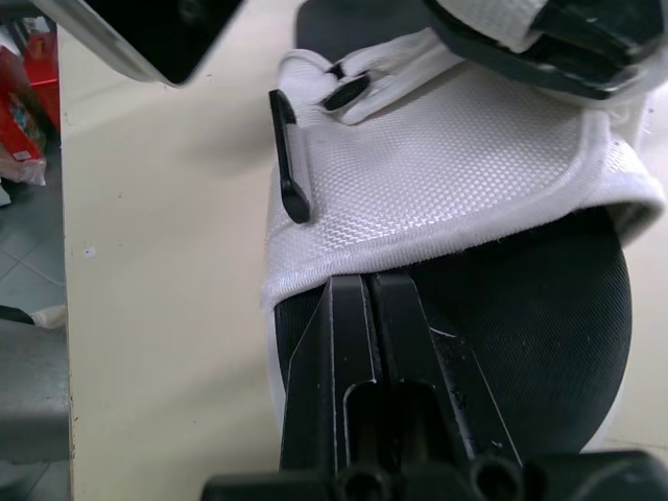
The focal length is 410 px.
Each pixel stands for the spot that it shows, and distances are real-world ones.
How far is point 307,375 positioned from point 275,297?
0.131ft

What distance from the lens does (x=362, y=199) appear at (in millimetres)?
101

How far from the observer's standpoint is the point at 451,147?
101 millimetres

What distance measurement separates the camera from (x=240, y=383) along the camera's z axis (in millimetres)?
114

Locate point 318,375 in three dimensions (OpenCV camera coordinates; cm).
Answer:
(-0.2, 1.9, 6.2)

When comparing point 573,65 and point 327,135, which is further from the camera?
point 327,135

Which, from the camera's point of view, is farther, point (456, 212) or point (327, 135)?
point (327, 135)

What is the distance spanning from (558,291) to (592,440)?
1.31 inches

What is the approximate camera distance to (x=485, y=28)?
83 millimetres

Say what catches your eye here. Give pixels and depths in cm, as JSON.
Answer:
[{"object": "black sole", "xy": [565, 344], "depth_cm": 8.8}]

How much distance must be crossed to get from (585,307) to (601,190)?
0.026 meters

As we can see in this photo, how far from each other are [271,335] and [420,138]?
65 mm

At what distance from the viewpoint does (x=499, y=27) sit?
0.080 m

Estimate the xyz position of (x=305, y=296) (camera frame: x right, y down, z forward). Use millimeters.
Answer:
(-7, 11, 98)

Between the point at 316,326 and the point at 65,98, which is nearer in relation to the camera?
the point at 316,326

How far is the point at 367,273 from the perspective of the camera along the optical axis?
91mm

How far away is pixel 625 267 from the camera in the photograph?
0.097m

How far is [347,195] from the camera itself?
0.103 m
